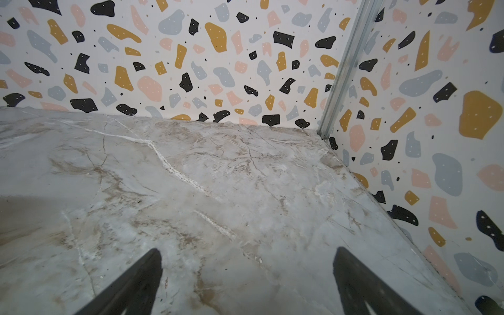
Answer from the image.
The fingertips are 10.9 cm off the tabletop.
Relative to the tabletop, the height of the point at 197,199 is 0.0 cm.
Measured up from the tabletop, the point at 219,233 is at 0.0 cm.
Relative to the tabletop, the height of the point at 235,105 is 3.4 cm.
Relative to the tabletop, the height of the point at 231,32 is 19.1 cm.
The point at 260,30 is 20.3 cm above the tabletop.
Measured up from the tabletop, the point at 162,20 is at 19.3 cm.
